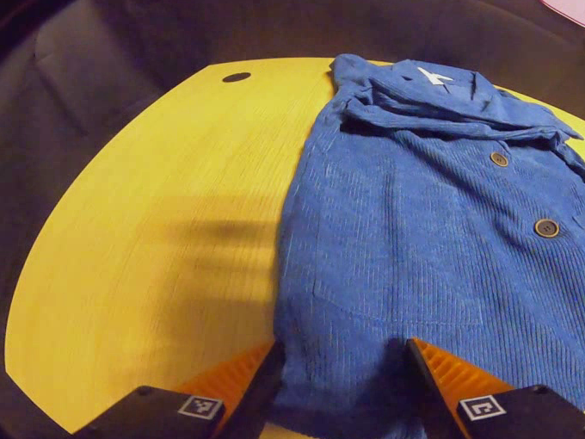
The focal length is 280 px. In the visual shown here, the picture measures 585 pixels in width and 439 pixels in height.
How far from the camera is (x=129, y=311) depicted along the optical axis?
6.45 inches

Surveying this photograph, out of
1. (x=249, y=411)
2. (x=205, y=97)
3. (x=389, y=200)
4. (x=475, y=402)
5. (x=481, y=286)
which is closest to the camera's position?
(x=475, y=402)

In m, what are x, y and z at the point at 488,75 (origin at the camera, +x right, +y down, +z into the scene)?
(0.362, -0.350, 0.374)

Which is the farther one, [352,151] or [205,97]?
[205,97]

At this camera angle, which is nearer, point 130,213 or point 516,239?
point 516,239

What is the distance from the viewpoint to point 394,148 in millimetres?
230

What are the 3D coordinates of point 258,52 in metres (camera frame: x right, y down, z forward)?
(-0.083, -0.370, 0.446)

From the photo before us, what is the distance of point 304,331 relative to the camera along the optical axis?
0.13 metres

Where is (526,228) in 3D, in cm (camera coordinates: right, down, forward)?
(16.7, 0.2, 14.6)

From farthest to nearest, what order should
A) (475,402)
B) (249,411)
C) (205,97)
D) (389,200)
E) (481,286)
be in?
(205,97)
(389,200)
(481,286)
(249,411)
(475,402)

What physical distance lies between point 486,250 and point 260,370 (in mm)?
158

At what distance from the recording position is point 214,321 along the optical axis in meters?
0.15

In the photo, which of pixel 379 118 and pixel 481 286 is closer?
pixel 481 286

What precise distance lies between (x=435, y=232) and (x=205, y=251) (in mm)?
158

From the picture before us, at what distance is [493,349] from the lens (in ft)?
0.34

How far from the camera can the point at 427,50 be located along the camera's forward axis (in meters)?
0.37

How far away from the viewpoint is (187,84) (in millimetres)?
425

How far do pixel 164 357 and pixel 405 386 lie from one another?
0.14 meters

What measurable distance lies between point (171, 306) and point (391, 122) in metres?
0.25

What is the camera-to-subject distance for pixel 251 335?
144 millimetres

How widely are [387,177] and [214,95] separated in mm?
306

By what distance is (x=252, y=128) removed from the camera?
282mm

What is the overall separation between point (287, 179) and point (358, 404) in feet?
0.60
